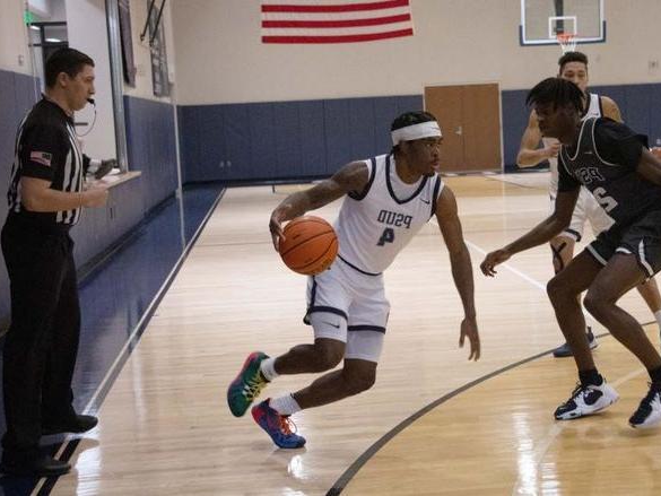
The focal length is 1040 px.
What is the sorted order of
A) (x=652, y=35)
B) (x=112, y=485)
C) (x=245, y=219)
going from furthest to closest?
1. (x=652, y=35)
2. (x=245, y=219)
3. (x=112, y=485)

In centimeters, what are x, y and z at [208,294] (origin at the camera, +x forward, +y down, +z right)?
(964, 43, -112)

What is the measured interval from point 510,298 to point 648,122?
20.6 m

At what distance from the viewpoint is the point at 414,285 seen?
31.6ft

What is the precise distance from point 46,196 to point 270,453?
1503 mm

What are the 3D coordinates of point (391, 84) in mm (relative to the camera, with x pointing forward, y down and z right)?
(27477, -4331, 1613)

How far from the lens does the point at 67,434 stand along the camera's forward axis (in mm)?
5175

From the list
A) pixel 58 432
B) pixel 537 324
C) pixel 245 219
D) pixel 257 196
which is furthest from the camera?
pixel 257 196

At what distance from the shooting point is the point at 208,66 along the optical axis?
2737 centimetres

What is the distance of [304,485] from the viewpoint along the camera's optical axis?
422 centimetres

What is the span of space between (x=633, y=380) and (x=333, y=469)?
6.78ft

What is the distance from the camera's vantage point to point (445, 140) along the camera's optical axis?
90.9ft

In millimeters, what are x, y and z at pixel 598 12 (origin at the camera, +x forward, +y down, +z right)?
(26273, -5980, 6811)

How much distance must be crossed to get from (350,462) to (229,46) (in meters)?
23.7

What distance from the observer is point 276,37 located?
21.9m

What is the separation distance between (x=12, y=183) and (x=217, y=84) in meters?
23.3

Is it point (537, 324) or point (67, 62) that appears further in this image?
point (537, 324)

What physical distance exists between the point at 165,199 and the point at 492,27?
34.1ft

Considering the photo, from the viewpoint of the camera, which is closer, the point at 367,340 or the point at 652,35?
the point at 367,340

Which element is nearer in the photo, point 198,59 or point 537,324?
point 537,324

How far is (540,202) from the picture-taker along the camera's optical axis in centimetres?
1730

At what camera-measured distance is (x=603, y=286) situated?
4.63 metres

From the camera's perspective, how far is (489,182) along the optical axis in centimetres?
2355
